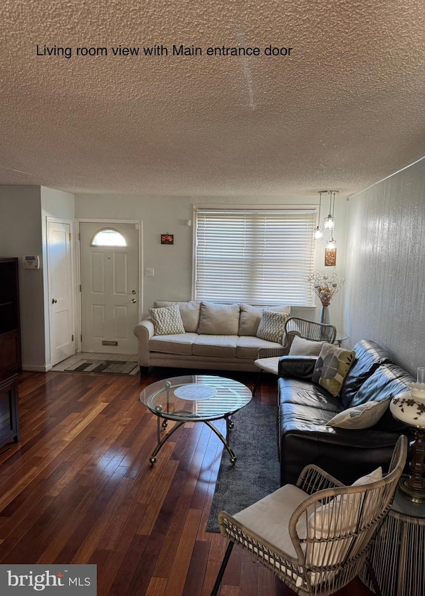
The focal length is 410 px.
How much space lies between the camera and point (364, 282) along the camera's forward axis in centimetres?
453

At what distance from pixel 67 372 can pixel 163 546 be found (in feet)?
11.7

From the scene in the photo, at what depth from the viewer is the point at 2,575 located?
2.11 m

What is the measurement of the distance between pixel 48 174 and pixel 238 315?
303cm

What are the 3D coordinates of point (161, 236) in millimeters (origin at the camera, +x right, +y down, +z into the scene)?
(-756, -919, 6105)

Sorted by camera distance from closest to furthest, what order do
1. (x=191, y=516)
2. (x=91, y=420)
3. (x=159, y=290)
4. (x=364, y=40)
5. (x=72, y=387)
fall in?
(x=364, y=40)
(x=191, y=516)
(x=91, y=420)
(x=72, y=387)
(x=159, y=290)

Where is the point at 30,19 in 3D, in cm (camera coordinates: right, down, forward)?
(-57, -87, 128)

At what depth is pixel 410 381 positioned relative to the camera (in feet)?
8.68

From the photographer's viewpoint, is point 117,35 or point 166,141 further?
point 166,141

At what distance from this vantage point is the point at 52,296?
18.4 feet

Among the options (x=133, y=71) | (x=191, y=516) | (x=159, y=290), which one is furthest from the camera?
(x=159, y=290)

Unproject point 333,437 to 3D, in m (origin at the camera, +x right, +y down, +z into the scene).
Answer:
(0.71, 0.81, 2.40)

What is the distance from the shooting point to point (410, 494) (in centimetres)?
201

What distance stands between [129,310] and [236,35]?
5223 mm

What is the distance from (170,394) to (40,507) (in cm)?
129

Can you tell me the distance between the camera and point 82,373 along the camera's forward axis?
17.9ft

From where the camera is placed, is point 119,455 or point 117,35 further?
point 119,455

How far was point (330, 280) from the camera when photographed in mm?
5832

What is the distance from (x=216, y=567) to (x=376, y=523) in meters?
0.95

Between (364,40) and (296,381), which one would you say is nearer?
(364,40)

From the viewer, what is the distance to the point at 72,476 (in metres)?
3.02

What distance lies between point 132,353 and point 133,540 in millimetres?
4099

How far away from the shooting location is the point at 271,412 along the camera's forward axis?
4.34 m
